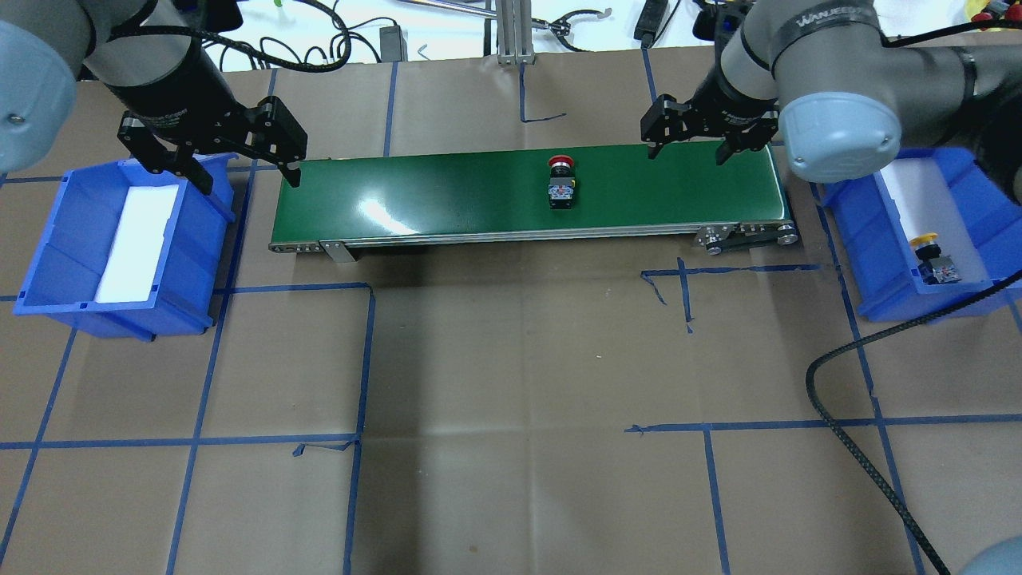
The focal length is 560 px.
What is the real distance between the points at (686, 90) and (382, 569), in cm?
92.6
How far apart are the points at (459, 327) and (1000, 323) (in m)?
0.799
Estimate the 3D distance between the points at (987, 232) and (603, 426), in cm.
62.7
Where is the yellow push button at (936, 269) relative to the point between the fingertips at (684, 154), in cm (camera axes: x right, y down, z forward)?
38.2, 14.6, 7.7
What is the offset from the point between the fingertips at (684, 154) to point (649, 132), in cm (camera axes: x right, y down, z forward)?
-6.2, -1.0, -6.9
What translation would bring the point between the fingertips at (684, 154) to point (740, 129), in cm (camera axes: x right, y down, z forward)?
2.1, 0.3, -12.4
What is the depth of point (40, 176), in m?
1.024
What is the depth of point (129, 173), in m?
0.952
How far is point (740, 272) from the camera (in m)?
0.869
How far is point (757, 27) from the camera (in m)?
0.483
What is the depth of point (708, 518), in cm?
72.9
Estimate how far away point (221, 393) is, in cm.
83.3
